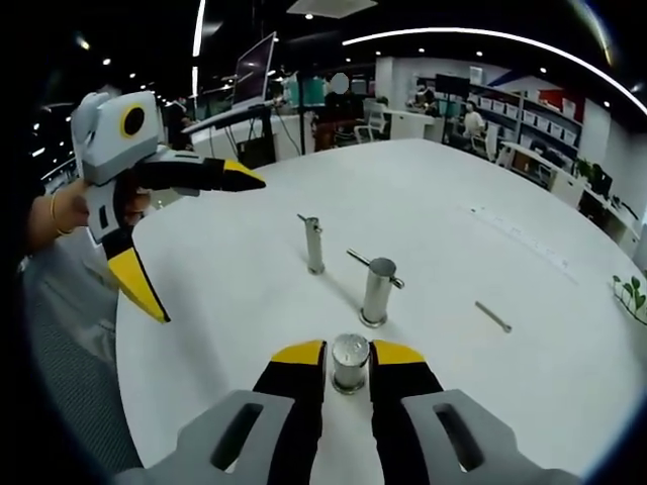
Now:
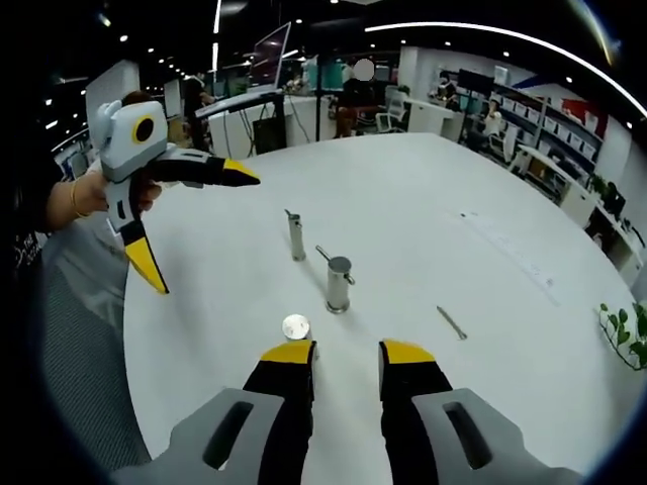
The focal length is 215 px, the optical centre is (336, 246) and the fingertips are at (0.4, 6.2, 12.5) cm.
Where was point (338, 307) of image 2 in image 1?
[376, 321]
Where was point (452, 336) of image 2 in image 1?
[495, 330]
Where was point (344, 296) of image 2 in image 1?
[383, 307]
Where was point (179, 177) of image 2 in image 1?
[172, 183]
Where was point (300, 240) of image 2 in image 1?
[319, 249]
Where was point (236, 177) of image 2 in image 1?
[238, 180]
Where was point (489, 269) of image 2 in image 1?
[511, 259]
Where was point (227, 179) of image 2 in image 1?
[228, 183]
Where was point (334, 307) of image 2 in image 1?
[371, 321]
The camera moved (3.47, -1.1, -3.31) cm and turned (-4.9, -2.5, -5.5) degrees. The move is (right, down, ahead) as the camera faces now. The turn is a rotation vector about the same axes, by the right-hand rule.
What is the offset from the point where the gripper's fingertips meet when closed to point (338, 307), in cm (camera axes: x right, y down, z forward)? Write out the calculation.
Same point in image 1: (376, 321)
Lens distortion: small
With the camera's turn undone = (376, 321) rotated by (4.9, 2.5, 5.5) degrees = (378, 305)
Disparity in x = 378 - 338 = 40 px
Pixels from centre = 378 - 336 = 42 px
Depth = (focal length * move right - pixels from centre * move ahead) / disparity = (215 * 3.47 - 42 * (-3.31)) / 40 = (746.05 - (-139.02)) / 40 = 885.07 / 40 = 22.1 cm
Right of the camera: about 0.1 cm
Down from the camera: about 6.5 cm
Offset = (right, down, depth) - fingertips = (0.1, 6.5, 22.1) - (0.4, 6.2, 12.5) = (-0.3, 0.3, 9.6) cm
If I closed now, would that point be between the fingertips? no
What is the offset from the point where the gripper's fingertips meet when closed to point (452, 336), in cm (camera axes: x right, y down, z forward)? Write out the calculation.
Same point in image 1: (495, 330)
Lens distortion: too large to triangulate
Depth by eye: about 19.3 cm
Right of the camera: about 12.5 cm
Down from the camera: about 9.8 cm
Offset = (right, down, depth) - fingertips = (12.5, 9.8, 19.3) - (0.4, 6.2, 12.5) = (12.1, 3.6, 6.8) cm
If I closed now, would that point be between the fingertips? no
